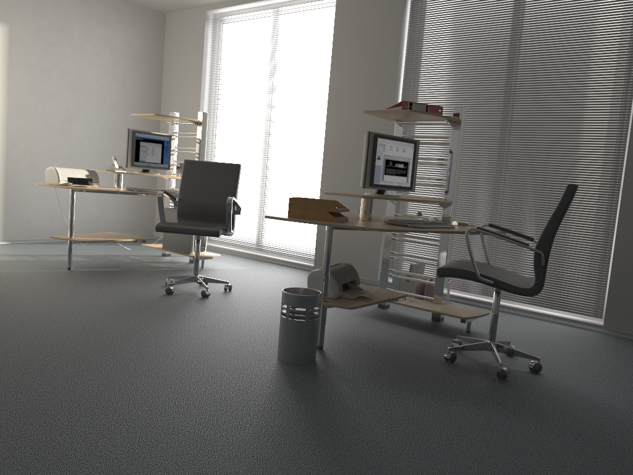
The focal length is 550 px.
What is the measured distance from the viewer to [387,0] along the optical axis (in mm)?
5203

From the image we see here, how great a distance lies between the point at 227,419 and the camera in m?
2.15

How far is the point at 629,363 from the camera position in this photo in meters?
3.39

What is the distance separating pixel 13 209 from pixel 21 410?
4652mm

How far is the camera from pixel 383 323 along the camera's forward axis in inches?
153

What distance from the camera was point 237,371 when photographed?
268 cm

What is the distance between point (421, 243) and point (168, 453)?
107 inches

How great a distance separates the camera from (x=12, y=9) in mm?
5774

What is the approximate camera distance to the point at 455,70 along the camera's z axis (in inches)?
192

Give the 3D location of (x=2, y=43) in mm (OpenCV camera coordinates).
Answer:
(-3289, -2032, 5747)

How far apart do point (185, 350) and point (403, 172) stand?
193cm

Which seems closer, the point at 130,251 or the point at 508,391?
the point at 508,391

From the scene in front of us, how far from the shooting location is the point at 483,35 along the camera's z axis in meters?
4.72

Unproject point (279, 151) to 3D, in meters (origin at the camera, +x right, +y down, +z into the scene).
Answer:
(-0.43, -1.00, 6.35)

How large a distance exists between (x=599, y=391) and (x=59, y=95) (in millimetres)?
6097

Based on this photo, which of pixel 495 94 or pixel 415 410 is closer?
pixel 415 410

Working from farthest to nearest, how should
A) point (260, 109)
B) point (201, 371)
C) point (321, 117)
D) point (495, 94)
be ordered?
point (260, 109)
point (321, 117)
point (495, 94)
point (201, 371)

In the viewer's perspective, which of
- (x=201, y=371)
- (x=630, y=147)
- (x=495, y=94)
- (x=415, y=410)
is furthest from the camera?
(x=495, y=94)

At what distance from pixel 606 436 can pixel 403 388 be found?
0.87m

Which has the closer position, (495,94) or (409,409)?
(409,409)

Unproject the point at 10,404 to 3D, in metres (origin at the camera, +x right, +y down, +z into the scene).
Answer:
(-1.18, 0.64, 2.11)

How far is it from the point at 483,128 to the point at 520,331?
179 centimetres

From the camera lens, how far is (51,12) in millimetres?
6093
